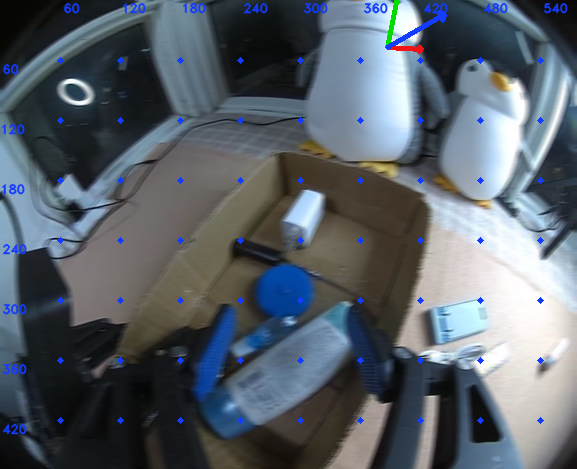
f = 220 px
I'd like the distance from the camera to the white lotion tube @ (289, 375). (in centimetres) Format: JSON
{"answer_cm": 13.6}
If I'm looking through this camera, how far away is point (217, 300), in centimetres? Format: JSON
{"answer_cm": 20.4}
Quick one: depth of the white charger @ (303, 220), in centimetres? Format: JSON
{"answer_cm": 19.6}
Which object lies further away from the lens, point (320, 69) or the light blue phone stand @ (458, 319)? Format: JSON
{"answer": "point (320, 69)"}
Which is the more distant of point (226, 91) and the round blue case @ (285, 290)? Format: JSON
{"answer": "point (226, 91)"}
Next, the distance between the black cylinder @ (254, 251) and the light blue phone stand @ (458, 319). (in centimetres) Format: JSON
{"answer_cm": 21.6}
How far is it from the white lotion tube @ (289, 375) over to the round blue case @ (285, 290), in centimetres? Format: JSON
{"answer_cm": 7.4}
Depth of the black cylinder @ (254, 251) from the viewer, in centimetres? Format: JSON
{"answer_cm": 21.3}
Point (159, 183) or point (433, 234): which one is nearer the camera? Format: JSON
{"answer": "point (433, 234)"}
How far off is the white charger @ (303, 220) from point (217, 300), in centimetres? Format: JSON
{"answer_cm": 11.1}
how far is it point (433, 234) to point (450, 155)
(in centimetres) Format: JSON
{"answer_cm": 11.9}
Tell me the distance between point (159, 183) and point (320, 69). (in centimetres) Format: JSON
{"answer_cm": 31.3}
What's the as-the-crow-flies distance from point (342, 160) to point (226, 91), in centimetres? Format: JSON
{"answer_cm": 39.4}
